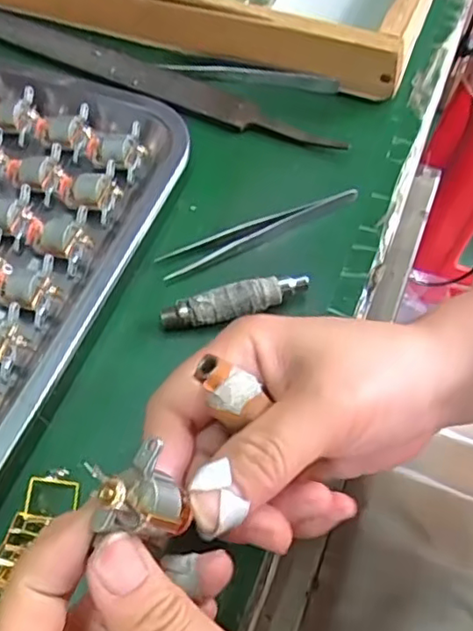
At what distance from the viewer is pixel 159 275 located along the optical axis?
31.4cm

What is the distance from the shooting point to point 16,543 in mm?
237

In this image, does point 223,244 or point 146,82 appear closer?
point 223,244

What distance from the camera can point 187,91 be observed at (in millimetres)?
382

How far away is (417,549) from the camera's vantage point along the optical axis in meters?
0.42

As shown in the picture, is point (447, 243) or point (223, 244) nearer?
point (223, 244)

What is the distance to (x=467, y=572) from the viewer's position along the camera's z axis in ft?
1.23

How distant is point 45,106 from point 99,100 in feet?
0.14

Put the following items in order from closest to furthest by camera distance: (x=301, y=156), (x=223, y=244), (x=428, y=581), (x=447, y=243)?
1. (x=223, y=244)
2. (x=301, y=156)
3. (x=428, y=581)
4. (x=447, y=243)

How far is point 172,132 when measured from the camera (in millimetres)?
352

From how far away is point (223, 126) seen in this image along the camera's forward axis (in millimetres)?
370

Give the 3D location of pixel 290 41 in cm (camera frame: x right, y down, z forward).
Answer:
(3.2, -16.4, 36.9)

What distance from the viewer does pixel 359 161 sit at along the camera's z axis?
13.92 inches

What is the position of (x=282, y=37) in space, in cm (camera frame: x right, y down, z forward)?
(2.7, -16.6, 36.9)

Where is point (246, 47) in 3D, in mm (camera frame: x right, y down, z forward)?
(6, -166, 382)

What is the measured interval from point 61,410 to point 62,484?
0.119 ft

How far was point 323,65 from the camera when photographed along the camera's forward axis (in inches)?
14.72

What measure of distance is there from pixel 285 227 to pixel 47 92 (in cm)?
17.6

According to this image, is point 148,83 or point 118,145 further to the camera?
point 148,83

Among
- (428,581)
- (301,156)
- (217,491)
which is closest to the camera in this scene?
(217,491)

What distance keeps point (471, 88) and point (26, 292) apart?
75.6 centimetres

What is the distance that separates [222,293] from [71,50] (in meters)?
0.23
